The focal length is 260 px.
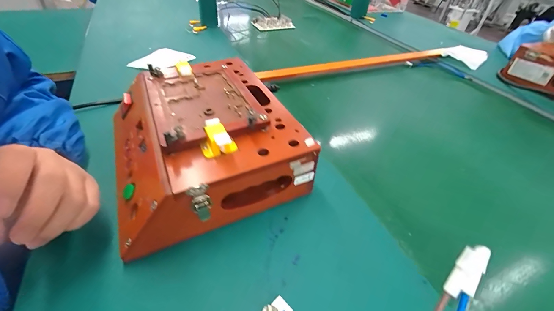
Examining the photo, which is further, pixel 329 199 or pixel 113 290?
pixel 329 199

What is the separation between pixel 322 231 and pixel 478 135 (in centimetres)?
36.6

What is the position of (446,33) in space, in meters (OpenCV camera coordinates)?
(0.548, -0.394, 0.829)

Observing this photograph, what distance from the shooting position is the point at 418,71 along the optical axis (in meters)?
0.669

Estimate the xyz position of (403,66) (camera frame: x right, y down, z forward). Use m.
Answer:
(0.327, -0.230, 0.663)

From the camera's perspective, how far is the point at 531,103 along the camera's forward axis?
0.527 m

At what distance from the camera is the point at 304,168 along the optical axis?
10.99 inches

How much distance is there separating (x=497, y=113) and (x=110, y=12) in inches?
71.80

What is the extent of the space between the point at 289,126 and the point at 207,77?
148 mm

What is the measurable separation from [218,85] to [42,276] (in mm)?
269

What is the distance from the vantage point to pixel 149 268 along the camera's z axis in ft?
0.810

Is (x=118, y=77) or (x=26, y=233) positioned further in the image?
(x=118, y=77)

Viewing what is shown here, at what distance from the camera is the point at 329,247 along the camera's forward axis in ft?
0.882

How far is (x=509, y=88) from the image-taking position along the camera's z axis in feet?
1.838

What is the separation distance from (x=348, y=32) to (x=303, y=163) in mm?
823

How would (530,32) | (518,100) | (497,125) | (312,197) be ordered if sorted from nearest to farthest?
(312,197), (497,125), (518,100), (530,32)

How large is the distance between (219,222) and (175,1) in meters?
1.734

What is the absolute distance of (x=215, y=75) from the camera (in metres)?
0.361

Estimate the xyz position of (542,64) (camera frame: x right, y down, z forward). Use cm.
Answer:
(57.5, -19.8, 55.6)

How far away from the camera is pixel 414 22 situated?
3.018 feet

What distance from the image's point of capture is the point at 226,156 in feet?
0.839

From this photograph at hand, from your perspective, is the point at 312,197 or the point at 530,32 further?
the point at 530,32

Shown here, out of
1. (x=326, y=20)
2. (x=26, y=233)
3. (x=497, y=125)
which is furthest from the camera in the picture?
(x=326, y=20)
